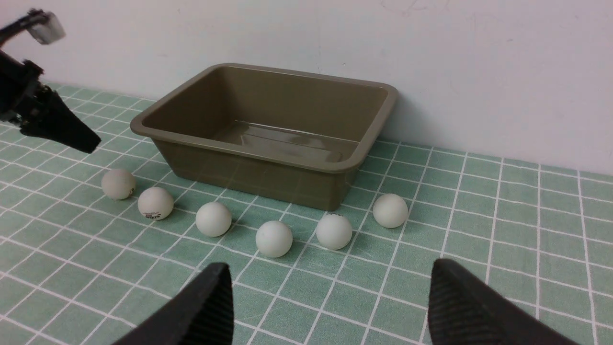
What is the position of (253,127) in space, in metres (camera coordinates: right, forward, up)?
(-0.102, 0.713, 0.086)

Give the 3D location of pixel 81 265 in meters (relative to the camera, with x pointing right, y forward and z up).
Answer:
(-0.259, 0.482, -0.094)

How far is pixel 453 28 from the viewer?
1.814 ft

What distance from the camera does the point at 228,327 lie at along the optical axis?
11.4 cm

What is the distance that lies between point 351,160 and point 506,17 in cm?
26.4

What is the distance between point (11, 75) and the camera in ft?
1.344

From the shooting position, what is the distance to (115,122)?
2.508 ft

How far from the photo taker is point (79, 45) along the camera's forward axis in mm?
810

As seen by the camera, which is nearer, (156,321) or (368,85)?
(156,321)

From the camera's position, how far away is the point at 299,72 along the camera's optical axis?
2.145 feet

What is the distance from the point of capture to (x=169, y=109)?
60.2cm

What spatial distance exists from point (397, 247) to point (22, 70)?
421mm

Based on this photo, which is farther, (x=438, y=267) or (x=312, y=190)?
(x=312, y=190)

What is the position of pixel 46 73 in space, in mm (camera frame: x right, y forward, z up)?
(-551, 892, 219)

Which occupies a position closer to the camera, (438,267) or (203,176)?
(438,267)

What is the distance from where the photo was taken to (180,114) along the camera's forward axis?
0.622 m

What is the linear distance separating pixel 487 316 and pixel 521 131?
1.890 feet

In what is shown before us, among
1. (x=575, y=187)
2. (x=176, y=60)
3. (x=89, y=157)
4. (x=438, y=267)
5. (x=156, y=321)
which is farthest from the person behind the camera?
(x=176, y=60)

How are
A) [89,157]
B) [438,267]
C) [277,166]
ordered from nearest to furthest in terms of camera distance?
[438,267], [277,166], [89,157]

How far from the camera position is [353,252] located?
1.585 ft

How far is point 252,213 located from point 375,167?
19.0cm

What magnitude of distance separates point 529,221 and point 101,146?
629mm

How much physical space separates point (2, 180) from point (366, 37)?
56.2cm
